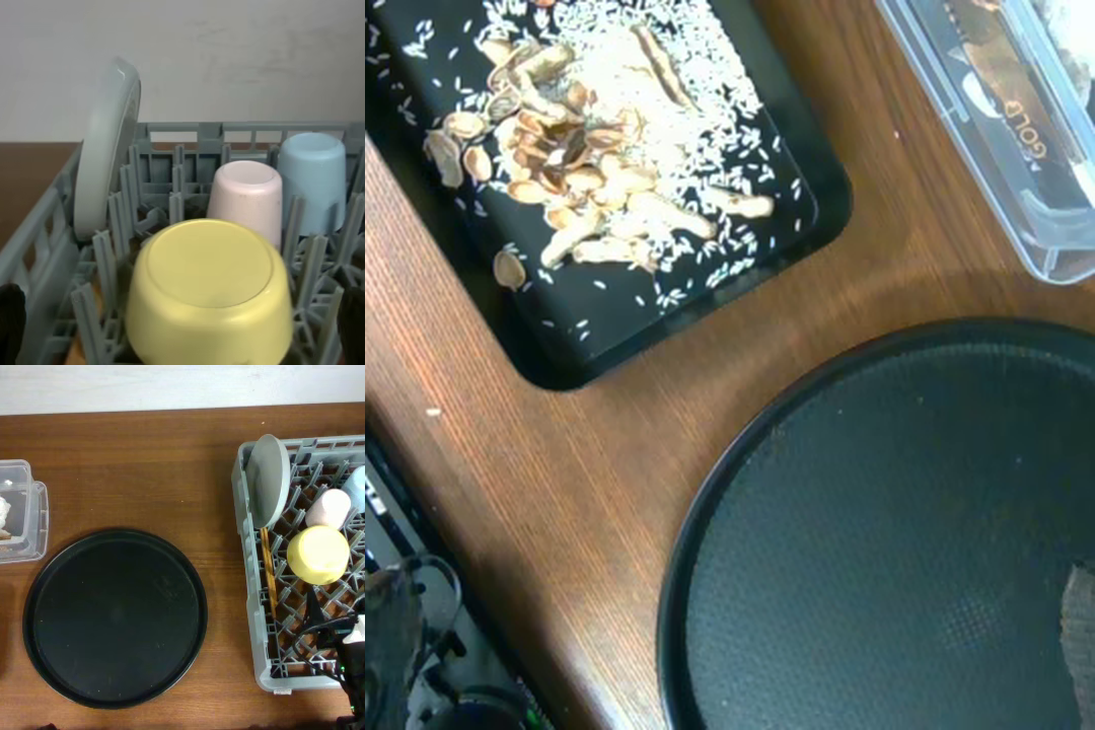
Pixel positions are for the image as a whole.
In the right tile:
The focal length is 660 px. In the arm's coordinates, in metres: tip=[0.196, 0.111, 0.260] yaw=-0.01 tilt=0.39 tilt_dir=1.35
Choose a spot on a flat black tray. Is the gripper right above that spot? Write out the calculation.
Flat black tray: at (777, 244)
Going straight down, the gripper lands at: (705, 390)
Error right in the image ≈ 0.039 m
Error up in the image ≈ 0.079 m
Image right, in the arm's axes = (cos(yaw), sin(yaw)) = (cos(-0.01), sin(-0.01)) = (1.000, -0.010)
Image up, in the arm's axes = (-sin(yaw), cos(yaw)) = (0.010, 1.000)
Move = error right × image right + error up × image up = 0.039 × (1.000, -0.010) + 0.079 × (0.010, 1.000) = (0.040, 0.079) m
New position = tip + move = (0.196, 0.111) + (0.040, 0.079) = (0.236, 0.190) m
Length of the move = √(0.040² + 0.079²) = 0.089 m
Lined up (within 0.02 m)? 0.089 ≥ 0.02, so no
